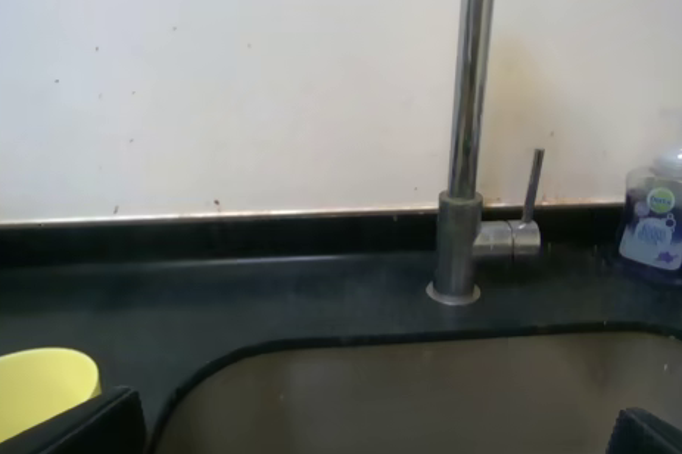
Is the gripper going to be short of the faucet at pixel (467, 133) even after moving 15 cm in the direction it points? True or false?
True

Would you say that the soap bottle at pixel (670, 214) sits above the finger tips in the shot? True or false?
True.

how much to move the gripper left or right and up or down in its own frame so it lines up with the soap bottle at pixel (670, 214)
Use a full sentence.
The gripper should go 0.267 m to the right and 0.101 m down.

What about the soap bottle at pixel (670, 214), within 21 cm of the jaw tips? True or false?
False

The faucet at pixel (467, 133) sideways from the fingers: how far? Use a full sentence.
The left-right offset of the faucet at pixel (467, 133) with respect to the end effector is 0.064 m to the right.

